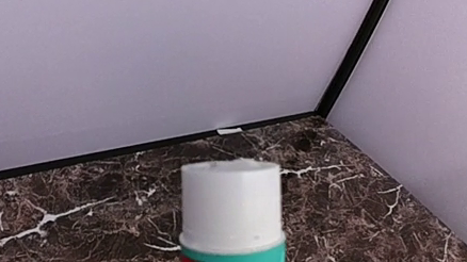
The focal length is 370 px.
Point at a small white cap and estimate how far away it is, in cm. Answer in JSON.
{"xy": [231, 198], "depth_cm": 6.9}
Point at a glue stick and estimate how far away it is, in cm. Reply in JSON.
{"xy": [231, 239], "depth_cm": 6.8}
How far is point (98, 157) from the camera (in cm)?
55.7
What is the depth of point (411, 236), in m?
0.667
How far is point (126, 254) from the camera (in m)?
0.434
